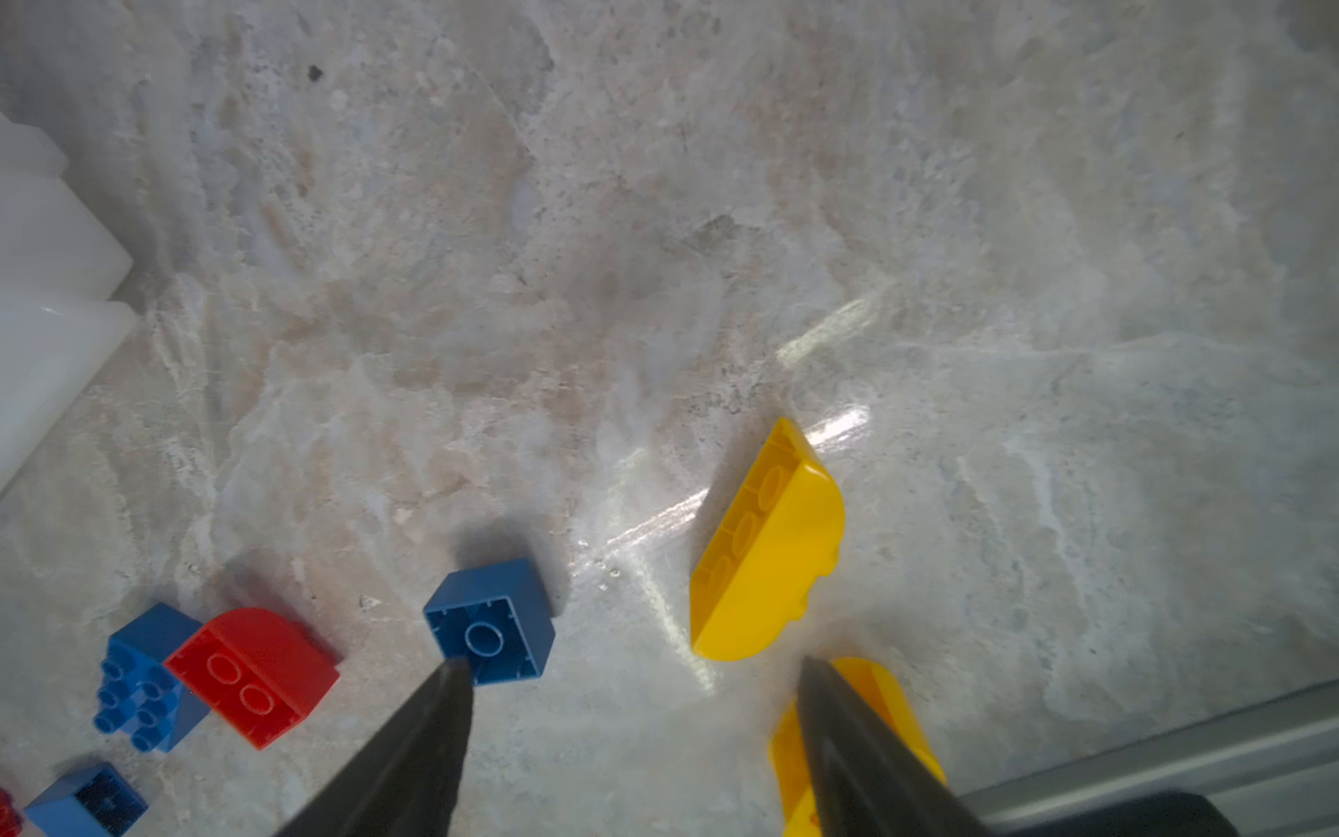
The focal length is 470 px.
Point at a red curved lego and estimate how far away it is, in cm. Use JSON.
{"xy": [253, 667], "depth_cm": 16.9}
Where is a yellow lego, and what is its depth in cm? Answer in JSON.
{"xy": [774, 545], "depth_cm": 12.2}
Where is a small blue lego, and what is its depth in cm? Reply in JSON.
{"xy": [91, 803], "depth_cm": 22.6}
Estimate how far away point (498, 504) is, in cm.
16.4
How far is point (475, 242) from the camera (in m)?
0.138
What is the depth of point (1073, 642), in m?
0.156
